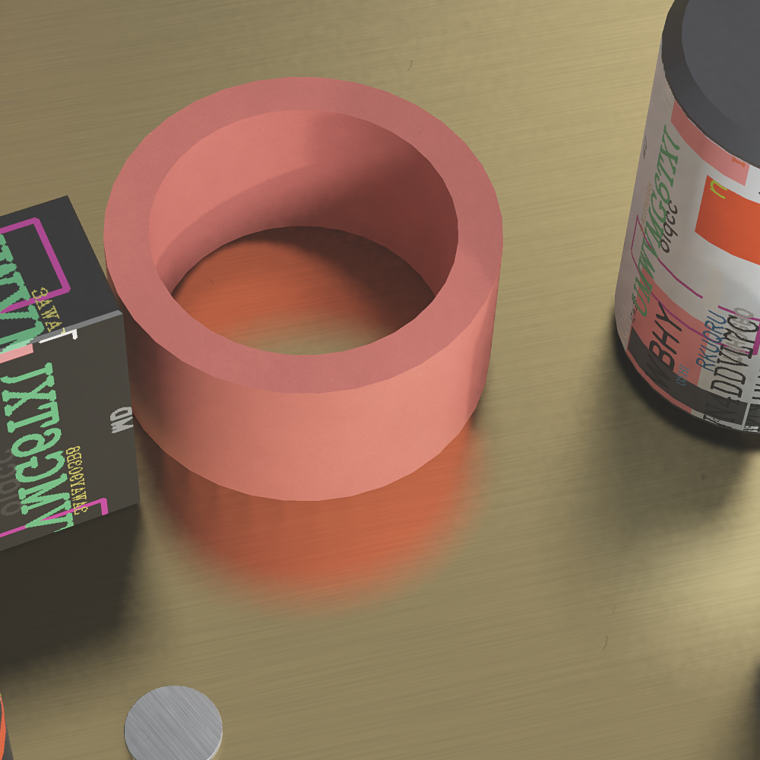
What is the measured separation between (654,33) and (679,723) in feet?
0.720

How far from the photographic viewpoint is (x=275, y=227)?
678 millimetres

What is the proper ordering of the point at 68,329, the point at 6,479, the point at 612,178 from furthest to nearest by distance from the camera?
the point at 612,178, the point at 6,479, the point at 68,329

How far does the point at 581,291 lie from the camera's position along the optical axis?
670mm

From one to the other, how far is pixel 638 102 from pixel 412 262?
0.087 m

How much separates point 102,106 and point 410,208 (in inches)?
4.01

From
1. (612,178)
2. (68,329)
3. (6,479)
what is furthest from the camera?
(612,178)

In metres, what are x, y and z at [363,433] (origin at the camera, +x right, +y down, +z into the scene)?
(-0.004, 0.013, 0.609)

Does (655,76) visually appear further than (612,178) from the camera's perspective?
No

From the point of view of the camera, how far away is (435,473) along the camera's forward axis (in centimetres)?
63.6

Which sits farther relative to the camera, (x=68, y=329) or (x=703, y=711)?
(x=703, y=711)

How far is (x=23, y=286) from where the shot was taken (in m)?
0.564

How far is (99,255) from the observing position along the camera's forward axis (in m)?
0.671

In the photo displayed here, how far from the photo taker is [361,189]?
2.170 feet

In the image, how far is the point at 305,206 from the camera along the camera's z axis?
672mm

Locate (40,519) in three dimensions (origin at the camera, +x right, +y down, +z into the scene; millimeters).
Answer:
(-83, 34, 615)

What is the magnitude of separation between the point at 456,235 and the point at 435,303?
2.7 cm

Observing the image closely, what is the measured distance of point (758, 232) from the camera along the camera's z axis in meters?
0.576

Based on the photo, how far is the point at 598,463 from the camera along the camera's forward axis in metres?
0.639

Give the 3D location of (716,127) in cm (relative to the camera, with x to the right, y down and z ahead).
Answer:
(7.5, -5.6, 56.2)

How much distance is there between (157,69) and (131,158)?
0.086 meters

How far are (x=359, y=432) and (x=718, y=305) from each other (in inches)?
3.60
